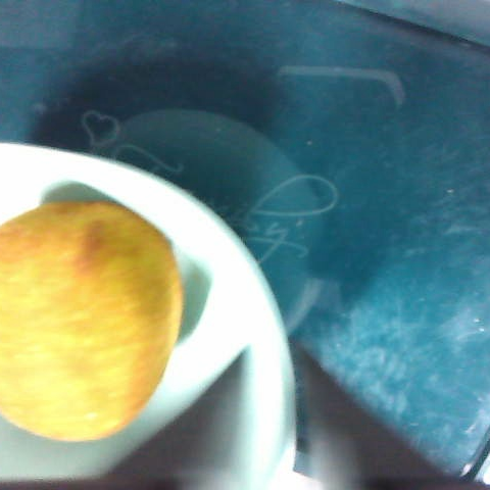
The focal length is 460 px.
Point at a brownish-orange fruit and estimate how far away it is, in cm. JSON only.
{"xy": [74, 295], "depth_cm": 10.9}
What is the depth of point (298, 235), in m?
0.149
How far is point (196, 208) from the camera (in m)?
0.110
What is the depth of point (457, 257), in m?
0.143
